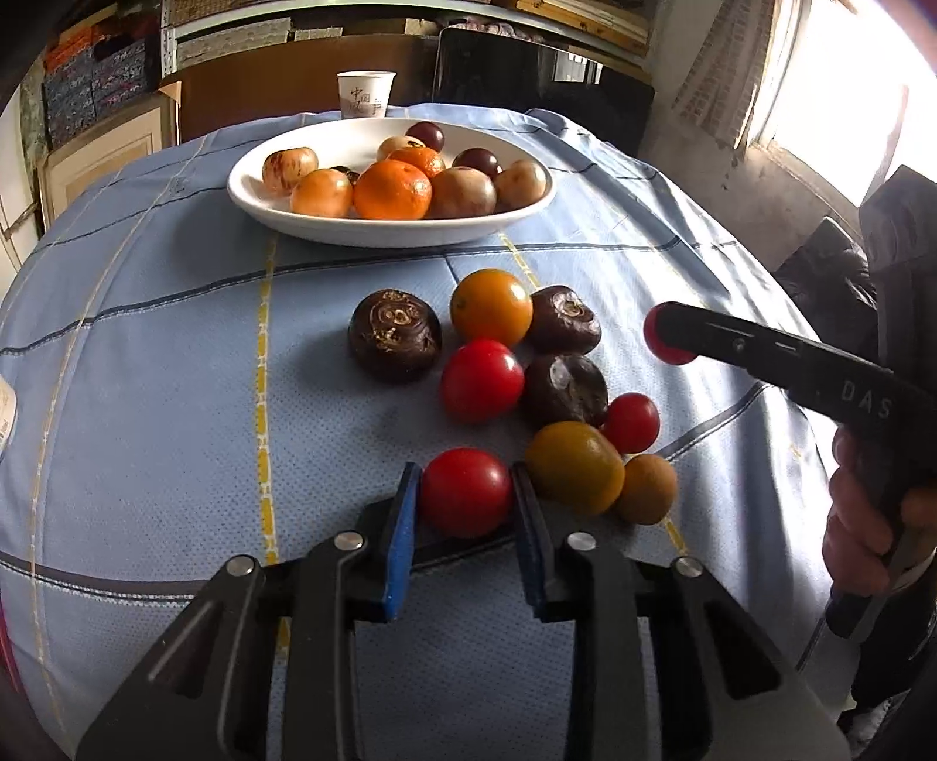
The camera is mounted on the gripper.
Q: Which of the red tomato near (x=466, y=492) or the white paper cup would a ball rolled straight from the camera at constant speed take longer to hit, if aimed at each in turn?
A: the white paper cup
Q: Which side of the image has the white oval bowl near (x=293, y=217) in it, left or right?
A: left
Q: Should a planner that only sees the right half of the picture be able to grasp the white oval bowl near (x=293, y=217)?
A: no
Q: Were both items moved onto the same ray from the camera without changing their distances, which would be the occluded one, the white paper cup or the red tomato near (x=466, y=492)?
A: the white paper cup
